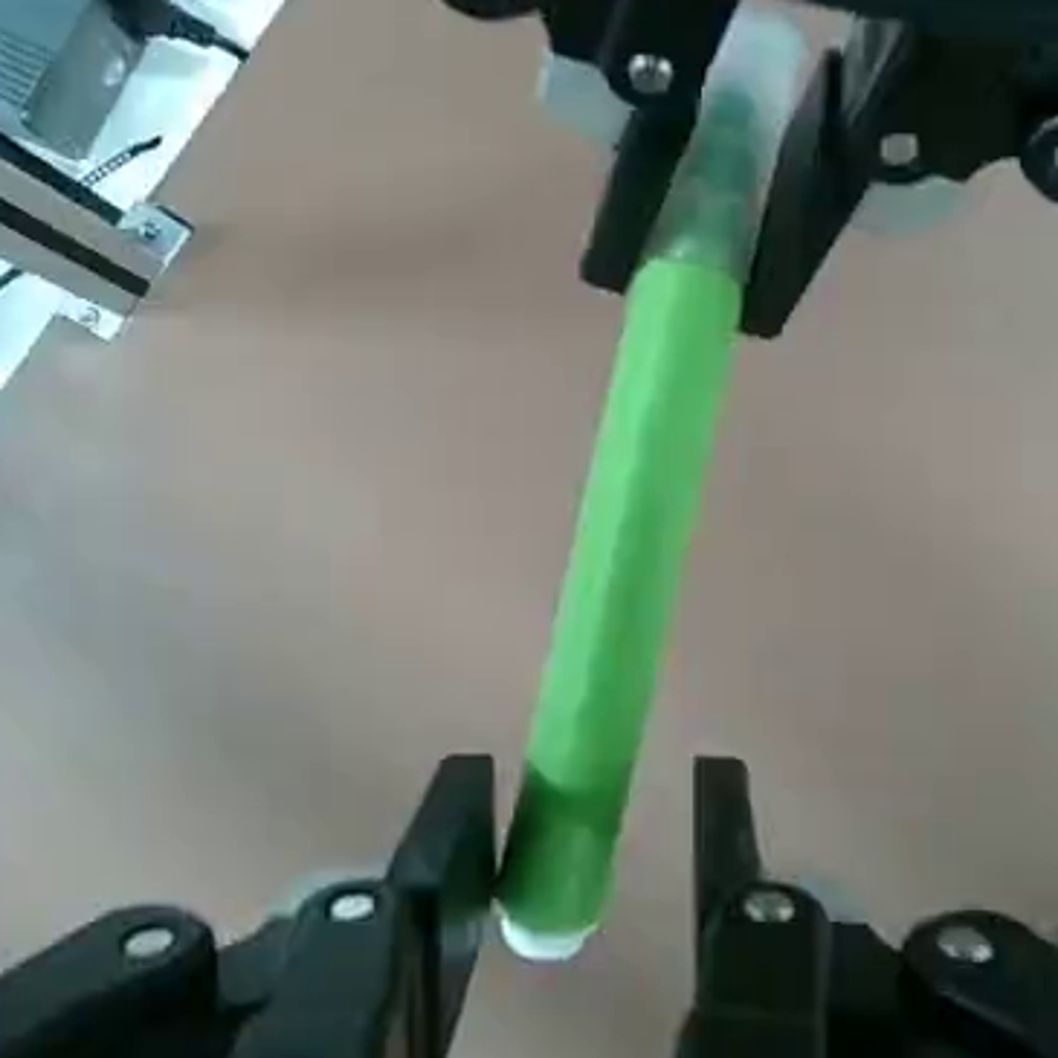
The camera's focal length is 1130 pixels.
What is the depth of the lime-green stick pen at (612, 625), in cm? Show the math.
Real size ≈ 12.9 cm
Endpoints: (538, 958), (749, 16)
Size in pixels = sqrt((749 - 538)^2 + (958 - 16)^2) = 965 px
Depth = focal length * real size / size in pixels = 1130 * 12.9 / 965 = 15.1 cm
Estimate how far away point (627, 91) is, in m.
0.123
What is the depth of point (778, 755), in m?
0.534
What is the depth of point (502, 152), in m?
0.598
